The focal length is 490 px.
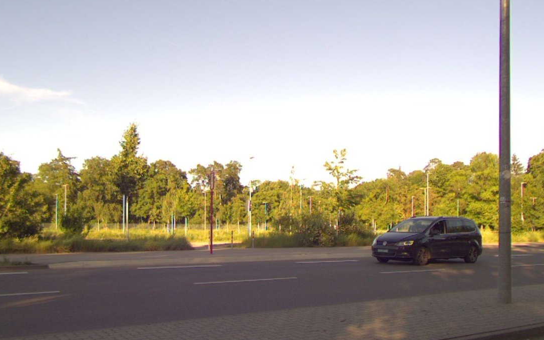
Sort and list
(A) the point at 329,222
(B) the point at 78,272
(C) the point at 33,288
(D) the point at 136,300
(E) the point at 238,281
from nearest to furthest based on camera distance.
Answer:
(D) the point at 136,300 < (C) the point at 33,288 < (E) the point at 238,281 < (B) the point at 78,272 < (A) the point at 329,222

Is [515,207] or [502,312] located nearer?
[502,312]

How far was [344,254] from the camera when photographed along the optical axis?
1860cm

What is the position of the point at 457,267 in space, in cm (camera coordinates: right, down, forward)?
(533, 273, 1472)

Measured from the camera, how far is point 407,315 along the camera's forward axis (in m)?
6.75

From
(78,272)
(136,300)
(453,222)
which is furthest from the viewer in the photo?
(453,222)

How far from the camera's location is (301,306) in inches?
281

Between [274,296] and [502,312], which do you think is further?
[274,296]

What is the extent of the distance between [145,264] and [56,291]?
4802 millimetres

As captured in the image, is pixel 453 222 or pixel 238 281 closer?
pixel 238 281

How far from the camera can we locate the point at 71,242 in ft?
68.0

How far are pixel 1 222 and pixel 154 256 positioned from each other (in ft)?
29.8

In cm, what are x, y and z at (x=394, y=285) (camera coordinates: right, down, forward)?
(253, 232, 1042)

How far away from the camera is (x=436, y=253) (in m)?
18.0

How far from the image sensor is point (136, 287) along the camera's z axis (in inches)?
355

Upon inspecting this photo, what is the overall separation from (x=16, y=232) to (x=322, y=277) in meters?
15.1

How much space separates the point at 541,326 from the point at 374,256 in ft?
37.4

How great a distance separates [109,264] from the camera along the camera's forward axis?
12.9 metres

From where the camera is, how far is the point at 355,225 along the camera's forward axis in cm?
3448

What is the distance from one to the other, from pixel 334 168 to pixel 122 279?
2405 cm

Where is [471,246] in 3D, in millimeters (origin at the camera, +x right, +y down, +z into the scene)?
(7535, 2854, 19530)

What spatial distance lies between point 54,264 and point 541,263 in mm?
15023

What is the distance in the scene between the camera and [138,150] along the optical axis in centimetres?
2445
